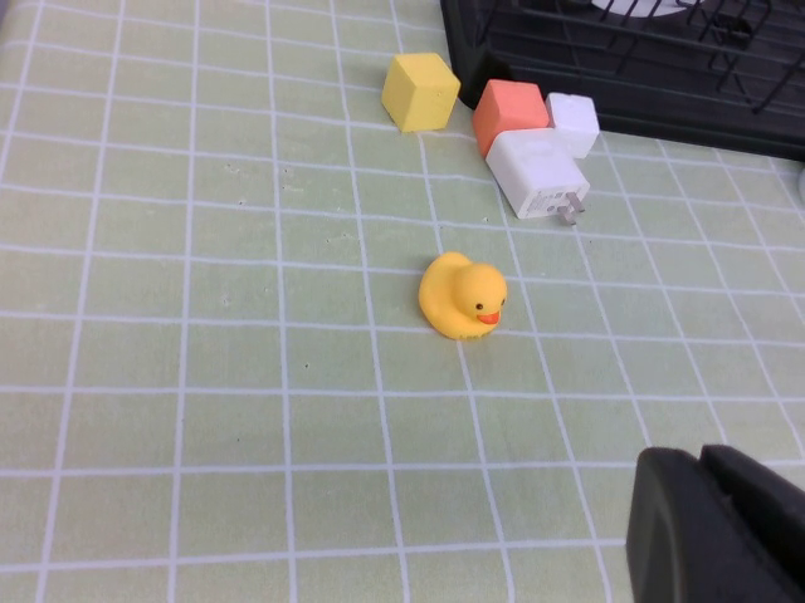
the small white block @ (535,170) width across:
4.8 cm
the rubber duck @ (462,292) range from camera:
39.7 cm
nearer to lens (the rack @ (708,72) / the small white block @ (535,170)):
The small white block
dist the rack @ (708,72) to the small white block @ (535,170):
22.6 cm
